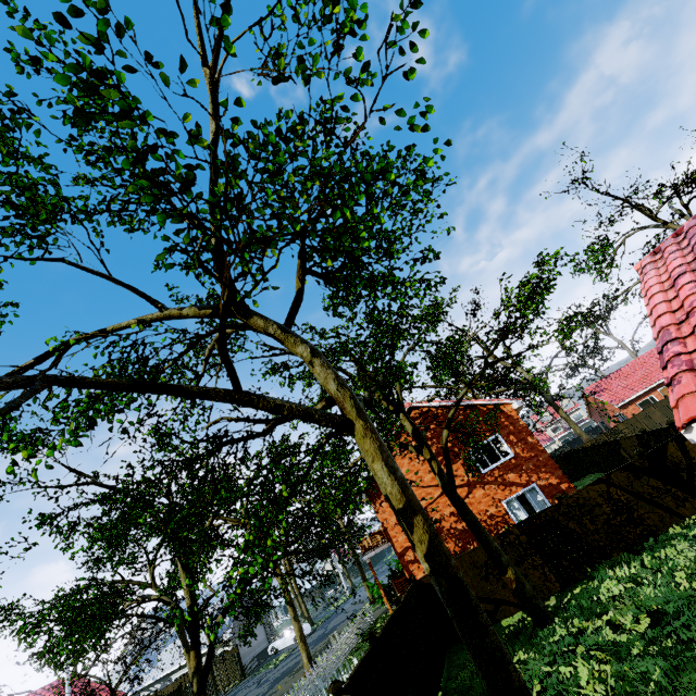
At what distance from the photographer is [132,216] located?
829 centimetres

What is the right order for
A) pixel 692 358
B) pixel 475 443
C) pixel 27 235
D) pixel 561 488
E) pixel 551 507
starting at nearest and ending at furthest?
pixel 692 358 < pixel 27 235 < pixel 551 507 < pixel 475 443 < pixel 561 488

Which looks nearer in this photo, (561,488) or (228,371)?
(228,371)

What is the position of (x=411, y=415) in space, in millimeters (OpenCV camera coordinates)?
(3965, 4236, 21688)

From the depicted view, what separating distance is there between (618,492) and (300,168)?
1550cm

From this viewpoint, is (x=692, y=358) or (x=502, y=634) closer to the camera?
(x=692, y=358)

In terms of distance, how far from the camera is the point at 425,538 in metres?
5.30

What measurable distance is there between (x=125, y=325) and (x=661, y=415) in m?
41.9

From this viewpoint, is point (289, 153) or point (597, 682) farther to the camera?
point (597, 682)

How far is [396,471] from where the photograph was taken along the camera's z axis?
5809mm

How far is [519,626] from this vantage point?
11547 millimetres

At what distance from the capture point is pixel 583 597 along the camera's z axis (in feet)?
34.4

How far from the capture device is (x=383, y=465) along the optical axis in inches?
231

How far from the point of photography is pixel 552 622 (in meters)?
10.3

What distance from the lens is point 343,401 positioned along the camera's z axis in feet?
21.7

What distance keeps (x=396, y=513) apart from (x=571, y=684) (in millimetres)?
7342

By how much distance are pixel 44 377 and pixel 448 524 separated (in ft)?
64.5

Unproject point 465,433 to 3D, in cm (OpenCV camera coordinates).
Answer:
(508, 368, 1499)

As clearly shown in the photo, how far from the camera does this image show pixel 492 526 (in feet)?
60.4

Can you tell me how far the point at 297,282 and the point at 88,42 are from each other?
5.15 meters

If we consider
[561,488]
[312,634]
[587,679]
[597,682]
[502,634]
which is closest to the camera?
[597,682]

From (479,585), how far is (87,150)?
58.6 ft

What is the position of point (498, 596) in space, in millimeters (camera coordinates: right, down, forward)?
(5660, 9339, 13078)
